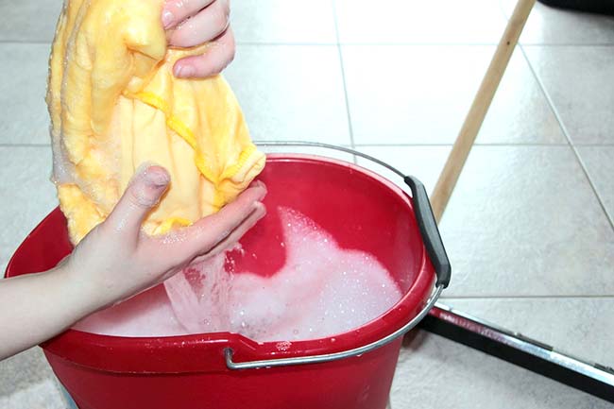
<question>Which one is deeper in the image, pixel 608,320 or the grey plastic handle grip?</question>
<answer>pixel 608,320</answer>
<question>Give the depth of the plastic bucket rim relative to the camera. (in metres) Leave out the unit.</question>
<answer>0.886</answer>
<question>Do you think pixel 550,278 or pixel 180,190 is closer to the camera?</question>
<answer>pixel 180,190</answer>
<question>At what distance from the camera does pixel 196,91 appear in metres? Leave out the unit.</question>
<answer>0.896</answer>
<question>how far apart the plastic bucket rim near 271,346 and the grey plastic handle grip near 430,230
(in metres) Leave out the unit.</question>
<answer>0.181</answer>
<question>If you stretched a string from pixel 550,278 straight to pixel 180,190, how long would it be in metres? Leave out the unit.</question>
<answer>0.559</answer>
